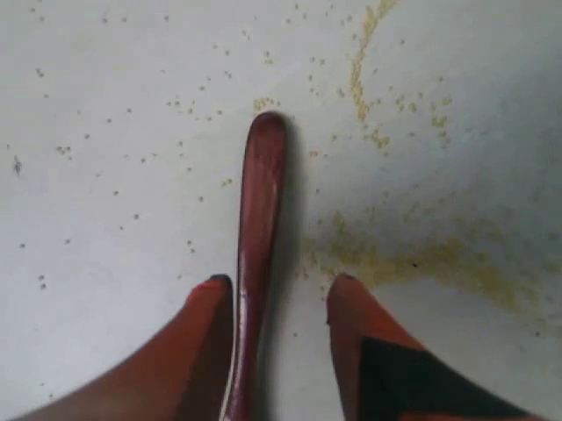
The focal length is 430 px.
Question: distance from fingertips to the dark reddish-brown wooden spoon near (266, 146), in centimeters? Round it. Number only.
Answer: 5

